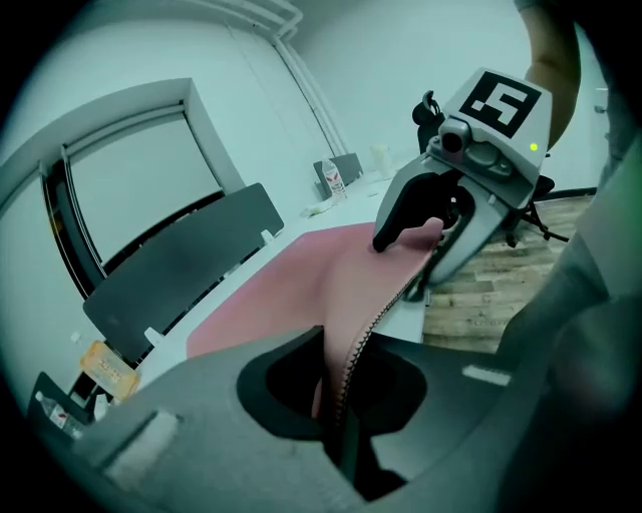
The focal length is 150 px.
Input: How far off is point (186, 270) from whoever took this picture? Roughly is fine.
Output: 38 cm
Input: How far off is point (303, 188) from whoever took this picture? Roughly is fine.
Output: 93 cm
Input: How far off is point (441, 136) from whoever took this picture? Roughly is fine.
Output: 9 cm
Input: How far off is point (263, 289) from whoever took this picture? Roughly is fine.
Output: 28 cm
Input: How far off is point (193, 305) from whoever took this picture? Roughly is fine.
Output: 39 cm
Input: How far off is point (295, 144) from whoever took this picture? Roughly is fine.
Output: 91 cm
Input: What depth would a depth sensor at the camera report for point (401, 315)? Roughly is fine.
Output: 13 cm
